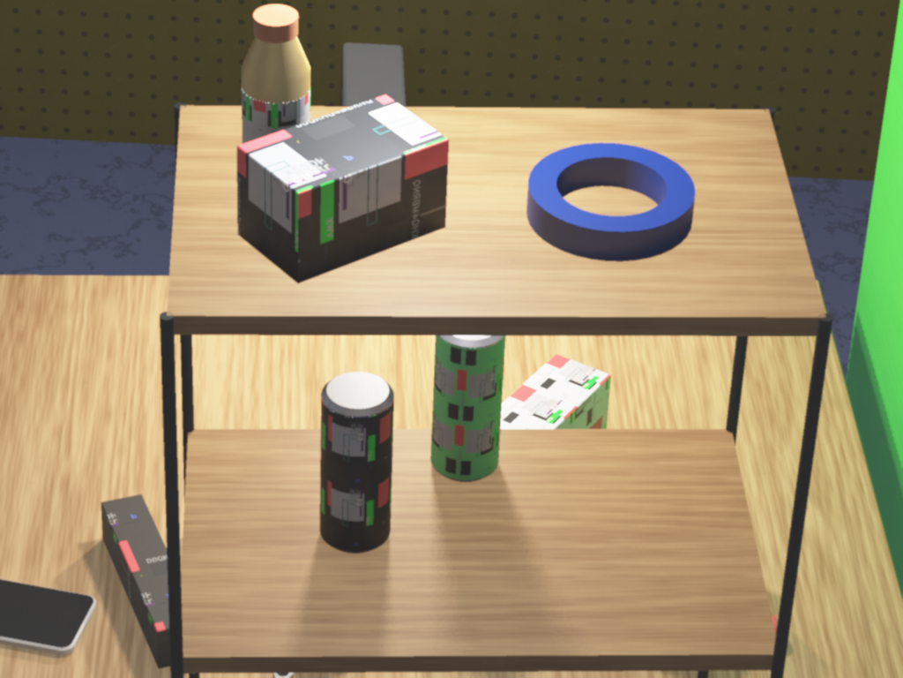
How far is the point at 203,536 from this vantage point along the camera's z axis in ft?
6.805

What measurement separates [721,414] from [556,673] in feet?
1.393

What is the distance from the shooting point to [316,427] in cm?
270.2

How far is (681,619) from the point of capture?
2.016 m

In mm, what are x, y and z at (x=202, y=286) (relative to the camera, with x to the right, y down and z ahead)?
(-164, -34, 1823)

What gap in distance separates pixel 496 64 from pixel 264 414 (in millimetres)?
2049

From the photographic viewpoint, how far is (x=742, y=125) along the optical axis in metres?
2.018

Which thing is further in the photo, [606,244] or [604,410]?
[604,410]

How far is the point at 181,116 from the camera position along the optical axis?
78.74 inches

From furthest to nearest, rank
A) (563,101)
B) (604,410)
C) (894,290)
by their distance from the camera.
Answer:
1. (563,101)
2. (894,290)
3. (604,410)

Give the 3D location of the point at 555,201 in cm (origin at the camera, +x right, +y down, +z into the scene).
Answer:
(7.1, -9.3, 187.9)

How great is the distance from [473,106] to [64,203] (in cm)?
71.1

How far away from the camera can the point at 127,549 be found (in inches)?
97.30

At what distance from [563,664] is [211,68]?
2849mm

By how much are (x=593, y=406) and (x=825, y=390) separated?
1.184 ft

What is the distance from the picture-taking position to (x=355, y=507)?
2.033m

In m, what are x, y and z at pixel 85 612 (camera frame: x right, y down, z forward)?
(-0.324, 0.242, 2.455)

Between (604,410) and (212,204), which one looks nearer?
(212,204)

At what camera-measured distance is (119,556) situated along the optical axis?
248.7cm

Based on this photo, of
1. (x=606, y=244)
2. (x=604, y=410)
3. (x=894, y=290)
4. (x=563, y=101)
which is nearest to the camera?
(x=606, y=244)

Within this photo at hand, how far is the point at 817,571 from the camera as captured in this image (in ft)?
8.364

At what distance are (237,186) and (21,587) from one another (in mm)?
746
